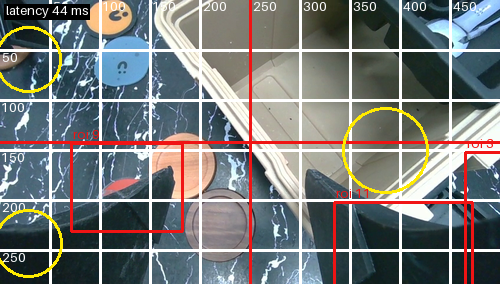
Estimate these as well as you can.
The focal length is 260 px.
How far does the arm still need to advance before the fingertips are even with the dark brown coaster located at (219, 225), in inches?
about 1.9 inches
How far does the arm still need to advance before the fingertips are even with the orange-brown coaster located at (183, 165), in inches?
about 4.6 inches
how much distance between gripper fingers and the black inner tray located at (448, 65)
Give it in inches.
about 6.9 inches
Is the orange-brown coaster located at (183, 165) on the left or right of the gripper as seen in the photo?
left
